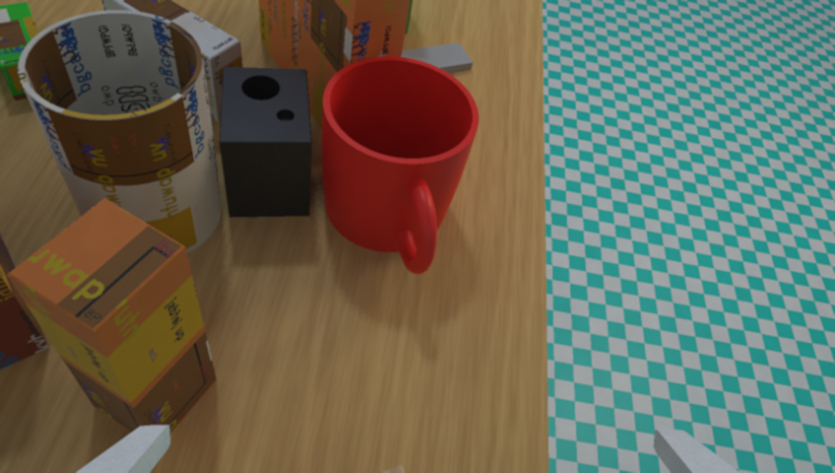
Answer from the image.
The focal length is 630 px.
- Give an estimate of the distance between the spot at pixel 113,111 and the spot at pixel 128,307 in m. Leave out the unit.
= 0.181
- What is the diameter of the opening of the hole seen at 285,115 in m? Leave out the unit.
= 0.010
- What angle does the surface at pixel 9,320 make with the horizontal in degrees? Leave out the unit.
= 90
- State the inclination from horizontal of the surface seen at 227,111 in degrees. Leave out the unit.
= 0
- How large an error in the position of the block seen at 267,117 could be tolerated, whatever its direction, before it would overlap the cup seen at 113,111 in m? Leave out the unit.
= 0.004
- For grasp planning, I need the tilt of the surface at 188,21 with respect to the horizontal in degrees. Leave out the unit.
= 0
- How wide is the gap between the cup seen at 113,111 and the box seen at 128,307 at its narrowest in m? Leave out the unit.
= 0.050
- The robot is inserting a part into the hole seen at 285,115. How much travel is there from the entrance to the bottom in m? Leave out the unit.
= 0.005
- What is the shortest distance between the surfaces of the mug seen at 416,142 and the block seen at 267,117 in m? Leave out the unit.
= 0.006
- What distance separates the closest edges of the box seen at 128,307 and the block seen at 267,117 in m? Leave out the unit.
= 0.088
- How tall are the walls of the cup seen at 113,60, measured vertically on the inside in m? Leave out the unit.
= 0.106
